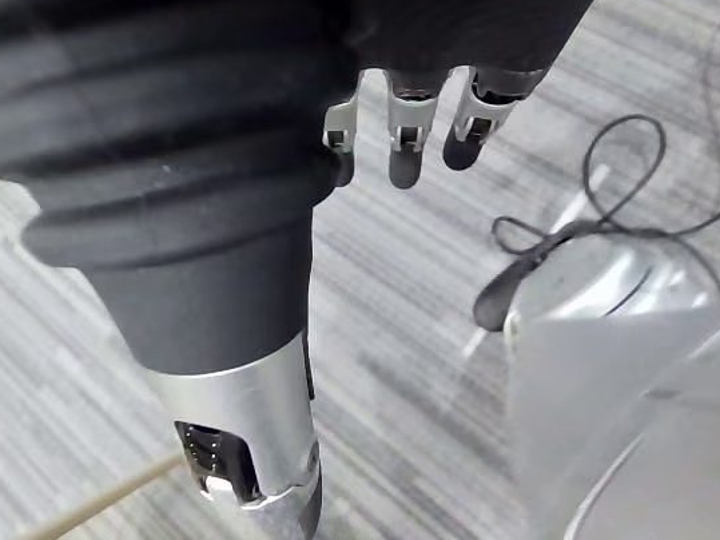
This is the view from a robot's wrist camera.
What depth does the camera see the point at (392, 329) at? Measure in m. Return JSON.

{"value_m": 0.623}

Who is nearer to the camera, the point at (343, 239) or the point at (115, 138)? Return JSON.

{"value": "point at (115, 138)"}

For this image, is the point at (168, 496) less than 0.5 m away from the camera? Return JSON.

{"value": false}

